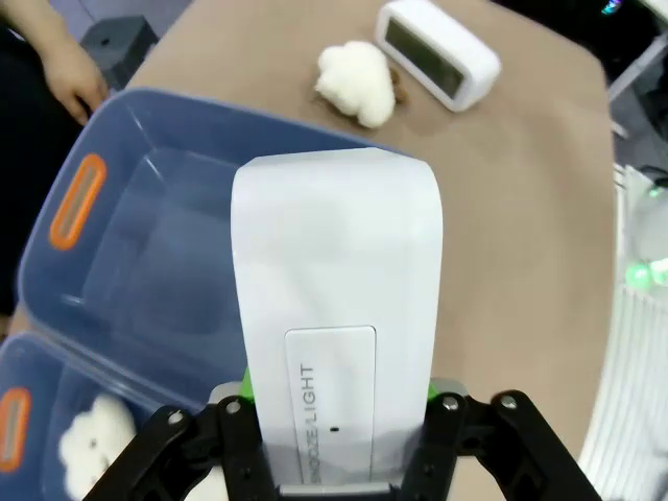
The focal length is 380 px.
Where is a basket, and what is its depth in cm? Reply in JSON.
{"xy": [147, 252], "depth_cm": 31.4}
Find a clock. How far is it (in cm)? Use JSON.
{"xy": [334, 271], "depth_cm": 8.4}
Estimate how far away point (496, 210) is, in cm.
35.6
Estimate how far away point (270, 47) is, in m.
0.397
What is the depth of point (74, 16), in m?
1.372
